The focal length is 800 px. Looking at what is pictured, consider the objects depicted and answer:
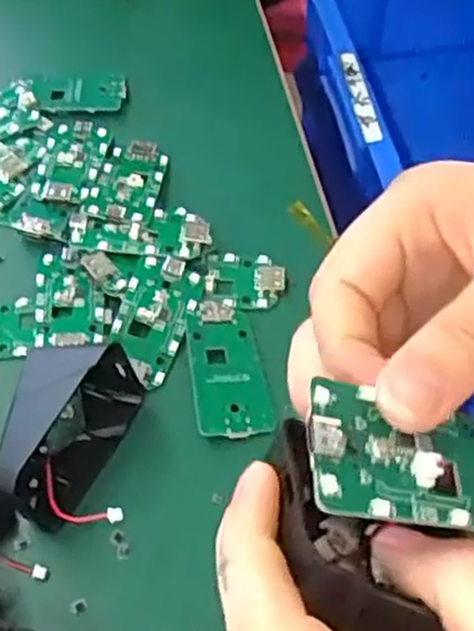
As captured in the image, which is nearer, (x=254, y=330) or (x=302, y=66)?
(x=254, y=330)

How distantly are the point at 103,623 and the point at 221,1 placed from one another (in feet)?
1.281

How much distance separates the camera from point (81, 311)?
356 millimetres

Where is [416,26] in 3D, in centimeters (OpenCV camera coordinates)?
(17.6, -28.6, 79.3)

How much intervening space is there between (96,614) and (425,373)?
16.3cm

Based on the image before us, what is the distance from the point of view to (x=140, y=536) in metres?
0.305

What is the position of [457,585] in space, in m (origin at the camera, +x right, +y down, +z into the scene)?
(0.052, 0.063, 0.194)

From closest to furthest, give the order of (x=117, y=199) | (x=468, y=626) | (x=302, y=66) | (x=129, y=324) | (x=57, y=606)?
(x=468, y=626) < (x=57, y=606) < (x=129, y=324) < (x=117, y=199) < (x=302, y=66)

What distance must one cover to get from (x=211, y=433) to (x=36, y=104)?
218 mm

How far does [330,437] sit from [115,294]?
19.4cm

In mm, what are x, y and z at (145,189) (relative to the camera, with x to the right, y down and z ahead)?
(-45, -62, 392)

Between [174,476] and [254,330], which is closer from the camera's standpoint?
[174,476]

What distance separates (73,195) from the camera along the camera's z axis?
38.7cm

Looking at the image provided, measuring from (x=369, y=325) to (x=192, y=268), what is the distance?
0.527 feet

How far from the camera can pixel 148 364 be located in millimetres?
343

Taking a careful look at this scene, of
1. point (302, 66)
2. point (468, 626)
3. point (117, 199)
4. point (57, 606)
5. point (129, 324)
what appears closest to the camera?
point (468, 626)

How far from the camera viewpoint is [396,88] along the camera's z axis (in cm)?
81.2

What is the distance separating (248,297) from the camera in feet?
1.202

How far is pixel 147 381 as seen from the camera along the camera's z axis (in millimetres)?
341

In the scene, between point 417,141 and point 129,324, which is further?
point 417,141

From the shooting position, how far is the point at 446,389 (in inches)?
7.67

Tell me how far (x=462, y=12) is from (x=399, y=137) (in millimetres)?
135

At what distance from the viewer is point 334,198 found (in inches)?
25.09
